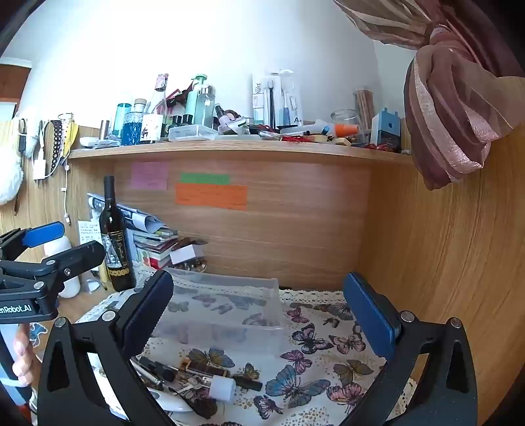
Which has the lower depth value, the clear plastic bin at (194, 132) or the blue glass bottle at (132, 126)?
Closer: the clear plastic bin
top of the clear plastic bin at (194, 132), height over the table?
Its top is 356 mm up.
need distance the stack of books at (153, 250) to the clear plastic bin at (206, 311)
About 202 mm.
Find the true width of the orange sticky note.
Close to 59 mm.
